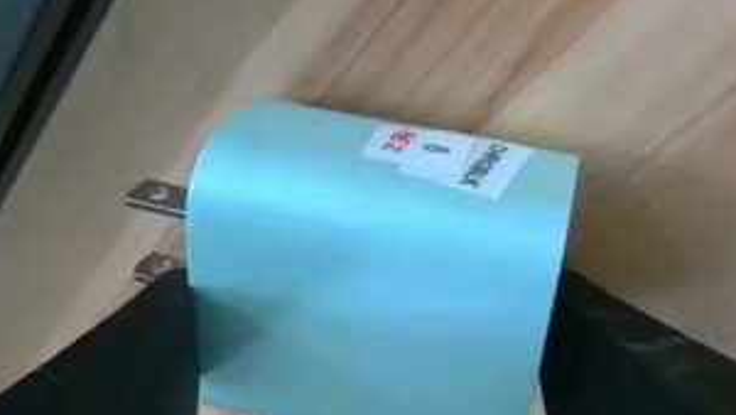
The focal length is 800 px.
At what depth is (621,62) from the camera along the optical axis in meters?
0.09

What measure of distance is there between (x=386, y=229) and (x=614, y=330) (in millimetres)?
27

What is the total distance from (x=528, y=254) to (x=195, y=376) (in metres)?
0.04

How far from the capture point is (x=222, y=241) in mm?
97

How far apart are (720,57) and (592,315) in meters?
0.03

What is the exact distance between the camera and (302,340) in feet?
0.33

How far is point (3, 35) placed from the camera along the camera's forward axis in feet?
0.33

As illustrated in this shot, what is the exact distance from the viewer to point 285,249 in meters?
0.10

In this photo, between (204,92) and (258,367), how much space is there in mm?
39

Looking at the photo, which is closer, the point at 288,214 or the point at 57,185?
the point at 288,214

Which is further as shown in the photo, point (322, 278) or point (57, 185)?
point (57, 185)

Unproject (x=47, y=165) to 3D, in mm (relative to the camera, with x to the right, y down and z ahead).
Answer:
(-54, -7, 128)

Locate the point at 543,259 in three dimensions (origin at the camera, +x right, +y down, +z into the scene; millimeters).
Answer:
(19, 5, 88)

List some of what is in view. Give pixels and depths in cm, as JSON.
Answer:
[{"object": "light-blue plug block", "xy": [371, 288], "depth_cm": 9.5}]

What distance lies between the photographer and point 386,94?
0.338 feet

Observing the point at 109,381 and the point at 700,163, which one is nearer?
the point at 109,381

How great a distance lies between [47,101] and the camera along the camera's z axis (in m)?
0.12

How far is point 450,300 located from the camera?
0.306ft
